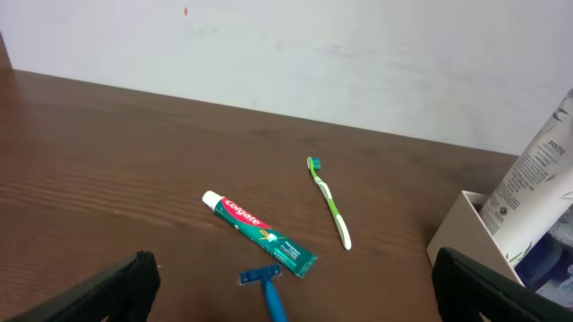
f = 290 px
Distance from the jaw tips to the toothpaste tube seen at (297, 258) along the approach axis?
5.9 in
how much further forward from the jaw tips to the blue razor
5.2 in
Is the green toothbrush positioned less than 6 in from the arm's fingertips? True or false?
false
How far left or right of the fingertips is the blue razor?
1.0 in left
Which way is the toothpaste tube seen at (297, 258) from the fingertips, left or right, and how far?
0.3 in right
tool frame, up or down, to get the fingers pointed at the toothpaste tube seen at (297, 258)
down
